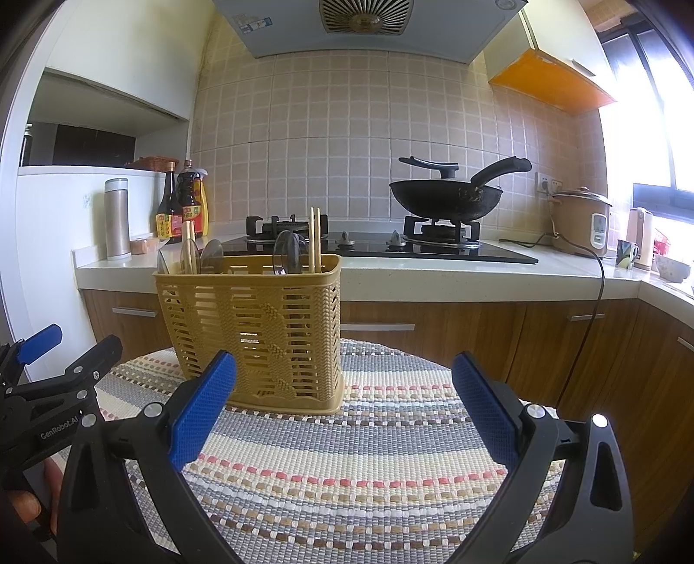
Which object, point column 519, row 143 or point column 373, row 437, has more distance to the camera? point column 519, row 143
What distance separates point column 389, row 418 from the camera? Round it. 0.24 meters
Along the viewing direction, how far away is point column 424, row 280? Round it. 0.38 meters
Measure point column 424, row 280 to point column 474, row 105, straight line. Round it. 0.92 meters
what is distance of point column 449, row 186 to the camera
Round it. 0.53 meters
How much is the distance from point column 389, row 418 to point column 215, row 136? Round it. 1.11 meters
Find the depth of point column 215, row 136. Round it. 0.86 meters
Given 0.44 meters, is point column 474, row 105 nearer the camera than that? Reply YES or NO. NO
